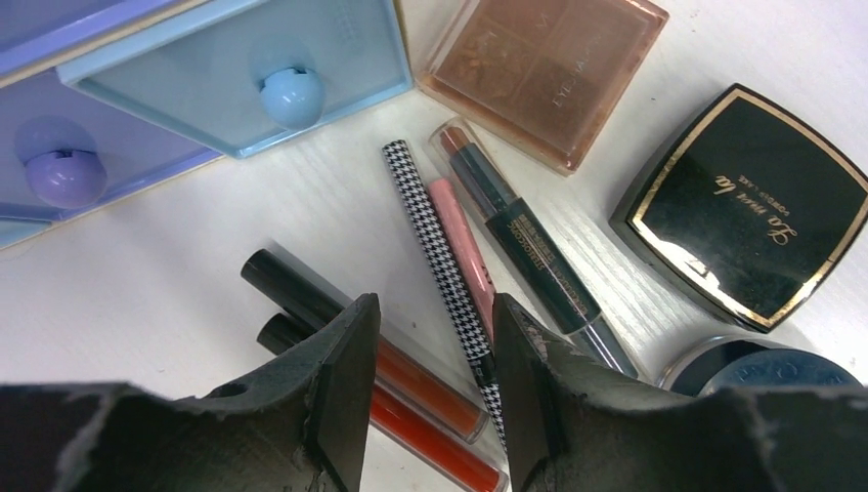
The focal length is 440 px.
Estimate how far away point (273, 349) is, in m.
0.16
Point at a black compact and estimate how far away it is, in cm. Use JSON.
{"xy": [739, 215], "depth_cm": 14.6}
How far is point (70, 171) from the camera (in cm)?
13.0
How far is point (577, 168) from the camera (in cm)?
16.6
